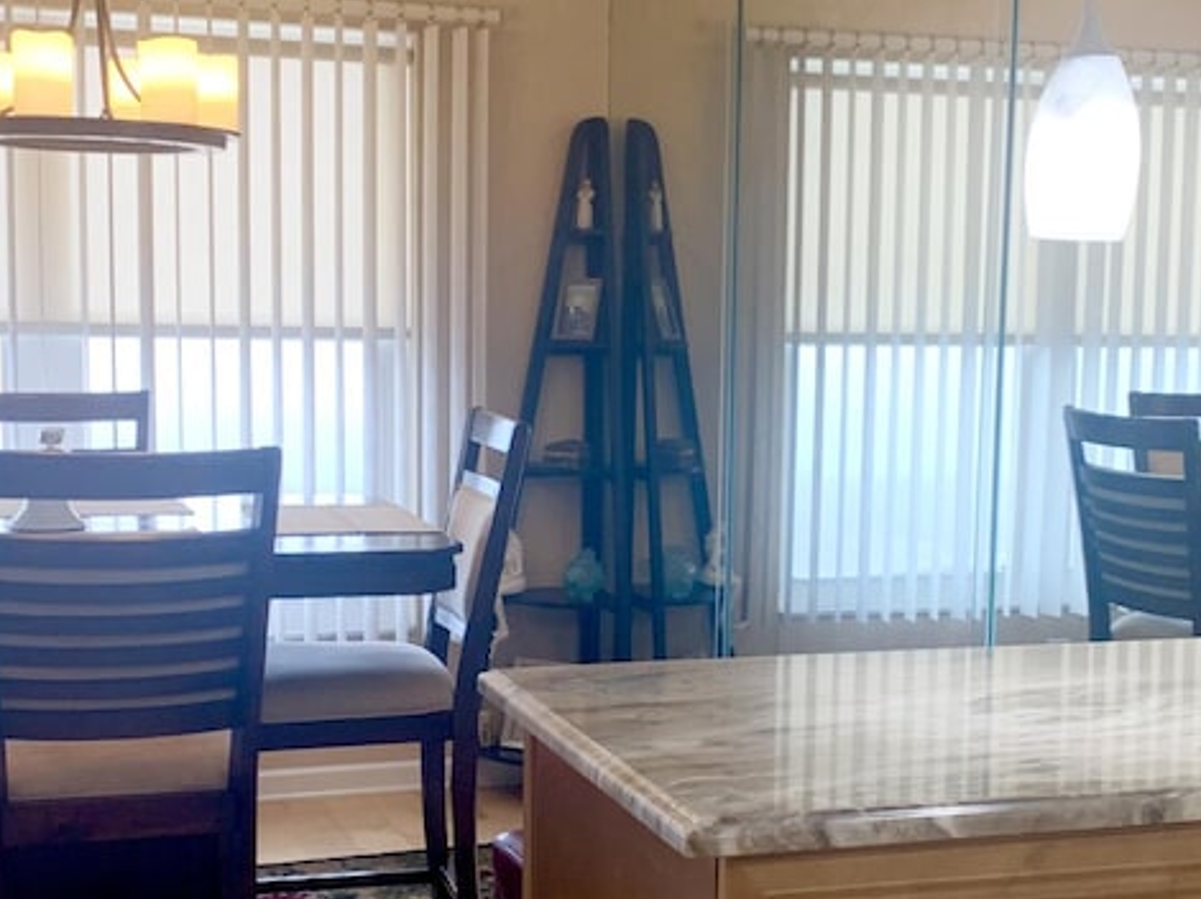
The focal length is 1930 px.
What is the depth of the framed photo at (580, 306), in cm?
513.3
